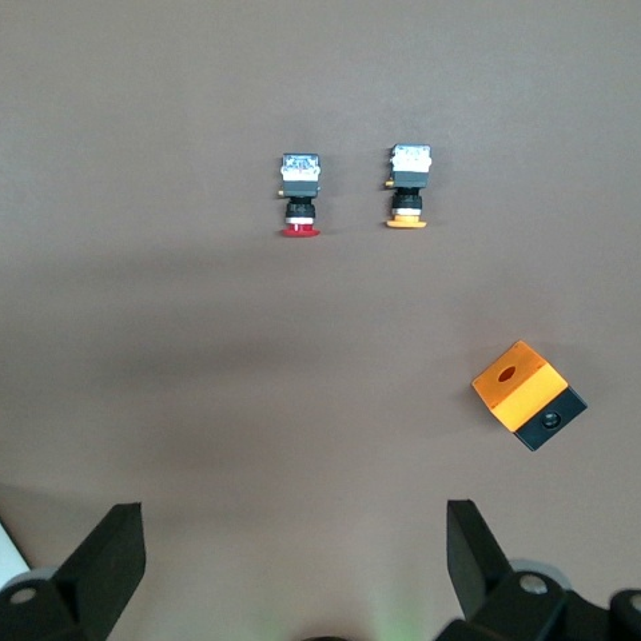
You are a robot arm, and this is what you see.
lateral move to align with the orange box @ (525, 395) ... right by 0.203 meters
forward distance from the fingertips along the approach axis to the orange box @ (525, 395) ... 0.328 meters
